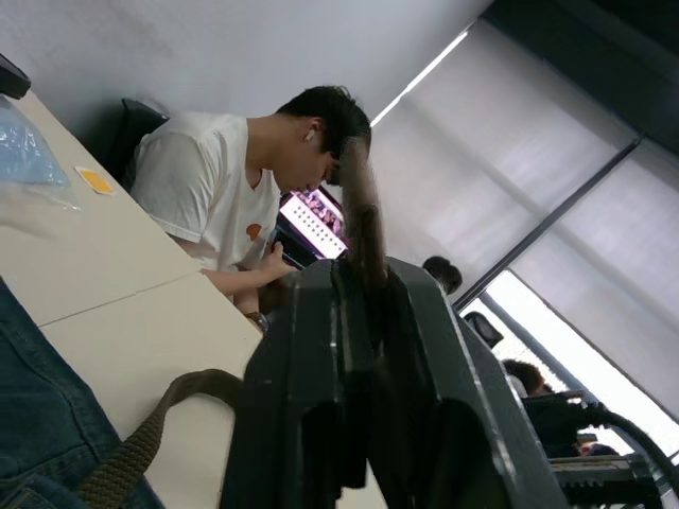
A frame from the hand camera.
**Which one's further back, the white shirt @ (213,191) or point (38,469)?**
Probably the white shirt @ (213,191).

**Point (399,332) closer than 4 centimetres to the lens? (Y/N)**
N

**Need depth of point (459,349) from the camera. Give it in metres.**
It's roughly 0.062 metres from the lens.

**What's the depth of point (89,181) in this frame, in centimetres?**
Maybe 53.1 centimetres.

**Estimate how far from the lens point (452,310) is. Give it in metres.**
I'd estimate 0.069 metres.

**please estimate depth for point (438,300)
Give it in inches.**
Close to 2.7 inches.

